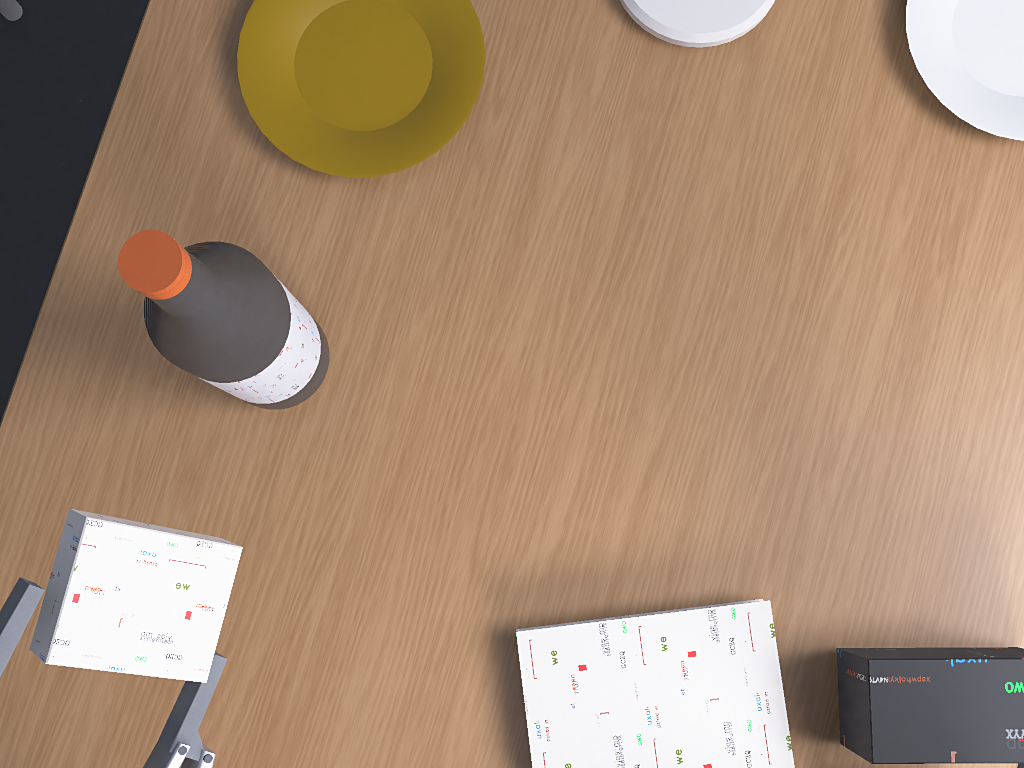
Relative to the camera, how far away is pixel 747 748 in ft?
2.641

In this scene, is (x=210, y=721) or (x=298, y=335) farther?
(x=210, y=721)

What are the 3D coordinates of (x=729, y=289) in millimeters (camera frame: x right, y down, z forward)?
(156, -68, 869)

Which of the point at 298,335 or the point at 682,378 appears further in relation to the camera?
the point at 682,378

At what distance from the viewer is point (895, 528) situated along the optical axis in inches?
33.36

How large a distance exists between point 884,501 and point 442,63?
0.445 metres

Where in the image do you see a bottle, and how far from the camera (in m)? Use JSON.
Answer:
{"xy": [226, 319], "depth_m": 0.641}

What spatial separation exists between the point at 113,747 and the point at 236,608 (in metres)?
0.124

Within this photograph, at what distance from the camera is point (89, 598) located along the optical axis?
1.859 feet

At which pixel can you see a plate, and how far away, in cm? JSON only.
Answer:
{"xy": [360, 79], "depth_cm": 88.5}

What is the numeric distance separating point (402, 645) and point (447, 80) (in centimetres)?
40.4

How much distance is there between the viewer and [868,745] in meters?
0.762

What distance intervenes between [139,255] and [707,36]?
48.2 cm

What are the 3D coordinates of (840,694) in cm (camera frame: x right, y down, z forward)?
(22.4, 21.2, 82.7)

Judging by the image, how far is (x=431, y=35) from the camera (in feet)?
2.912

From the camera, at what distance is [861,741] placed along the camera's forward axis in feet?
2.550

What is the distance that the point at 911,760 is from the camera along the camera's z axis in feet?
2.475

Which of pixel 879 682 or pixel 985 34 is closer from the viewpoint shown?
pixel 879 682

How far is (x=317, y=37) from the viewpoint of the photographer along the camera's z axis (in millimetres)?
889
